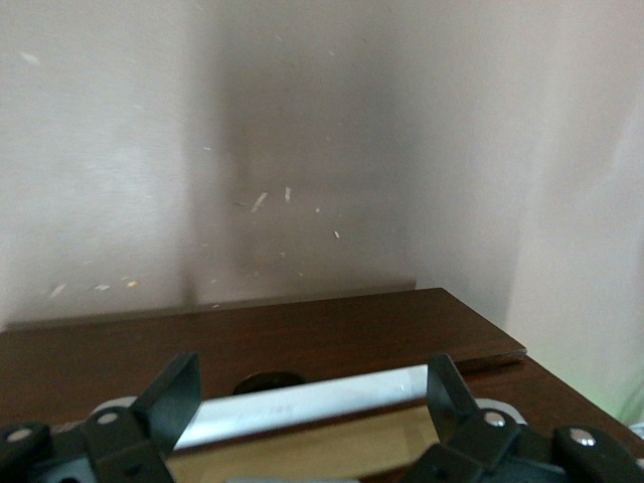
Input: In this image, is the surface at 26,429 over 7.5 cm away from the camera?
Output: yes
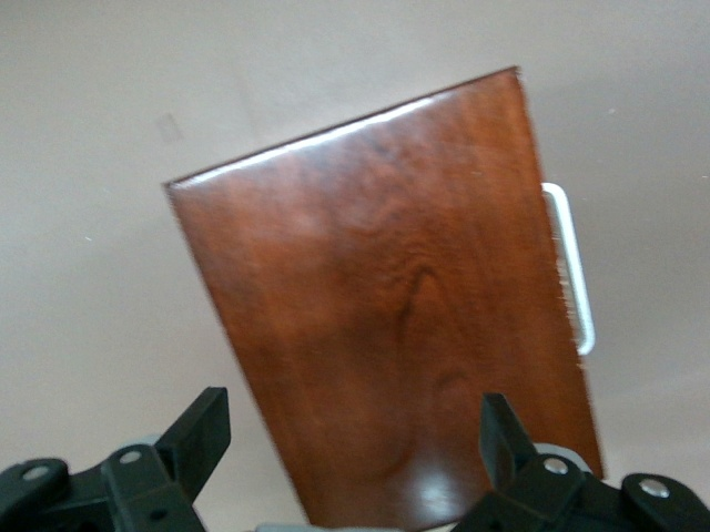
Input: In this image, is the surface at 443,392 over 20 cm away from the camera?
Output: yes
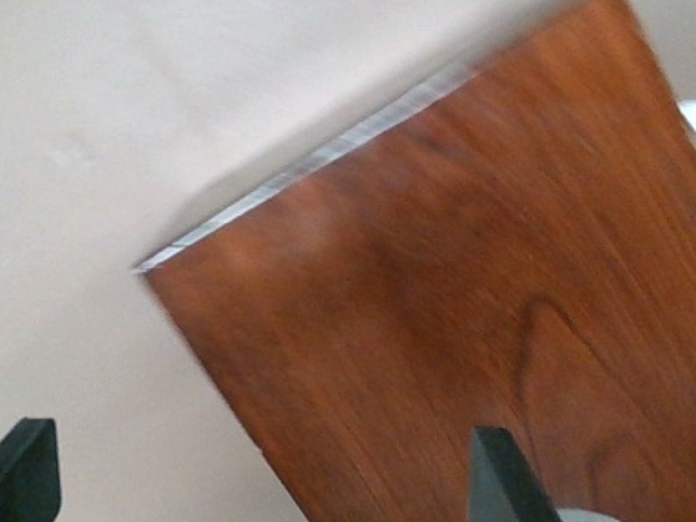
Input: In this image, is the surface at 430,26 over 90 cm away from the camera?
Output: no
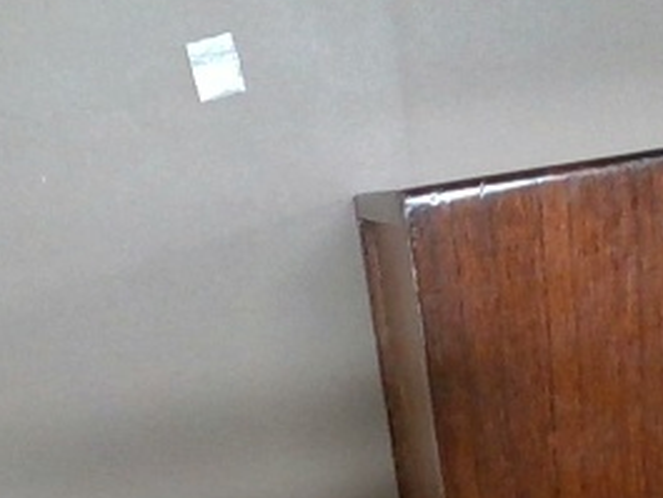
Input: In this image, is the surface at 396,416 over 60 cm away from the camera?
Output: no
